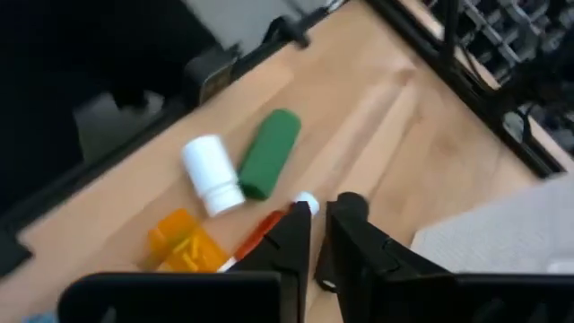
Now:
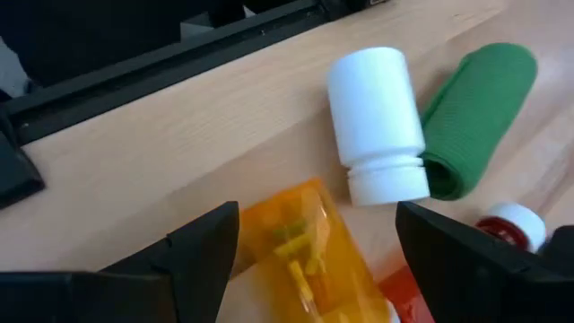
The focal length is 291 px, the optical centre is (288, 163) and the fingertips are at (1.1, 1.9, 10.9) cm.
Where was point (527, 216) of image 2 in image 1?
[307, 197]
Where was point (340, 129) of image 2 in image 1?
[193, 181]
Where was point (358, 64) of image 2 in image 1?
[194, 148]
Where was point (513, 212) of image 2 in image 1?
[302, 197]
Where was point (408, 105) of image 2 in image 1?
[224, 161]
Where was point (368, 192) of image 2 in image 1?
[212, 208]
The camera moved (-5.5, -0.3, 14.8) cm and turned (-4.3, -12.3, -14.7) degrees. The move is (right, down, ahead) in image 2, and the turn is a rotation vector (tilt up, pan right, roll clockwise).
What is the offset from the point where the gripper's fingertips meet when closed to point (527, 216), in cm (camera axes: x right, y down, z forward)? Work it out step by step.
Same point in image 1: (307, 197)
Lens distortion: small
Without the rotation = (307, 197) rotated by (4.3, 12.3, 14.7) degrees = (364, 188)
Disparity in x = 364 − 527 = -163 px
Pixels from centre = 364 − 288 = 76 px
Depth = (focal length × move right − pixels from centre × move ahead) ÷ disparity = (291 × (-5.5) − 76 × 14.8) ÷ (-163) = (-1600.5 − 1124.8) ÷ (-163) = -2725.3 ÷ (-163) = 16.7 cm
Right of the camera ≈ 14.0 cm
Down from the camera ≈ 3.1 cm
From the fingertips = (right, down, depth) − fingertips = (14.0, 3.1, 16.7) − (1.1, 1.9, 10.9) = (12.9, 1.2, 5.8) cm
If I closed now, would that point be between the fingertips? no
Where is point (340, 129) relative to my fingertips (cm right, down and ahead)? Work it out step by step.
Same point in image 1: (193, 181)
Lens distortion: small
Without the rotation = (193, 181) rotated by (4.3, 12.3, 14.7) degrees = (259, 143)
Disparity in x = 259 − 340 = -81 px
Pixels from centre = 259 − 288 = -29 px
Depth = (focal length × move right − pixels from centre × move ahead) ÷ disparity = (291 × (-5.5) − (-29) × 14.8) ÷ (-81) = (-1600.5 − (-429.2)) ÷ (-81) = -1171.3 ÷ (-81) = 14.5 cm
Right of the camera = (x − centre x) × depth ÷ focal length = (340 − 288) × 14.5 ÷ 291 = 2.6 cm
Down from the camera = (y − centre y) × depth ÷ focal length = (129 − 163) × 14.5 ÷ 291 = -1.7 cm
From the fingertips = (right, down, depth) − fingertips = (2.6, -1.7, 14.5) − (1.1, 1.9, 10.9) = (1.5, -3.6, 3.6) cm
If I closed now, would that point be between the fingertips? no
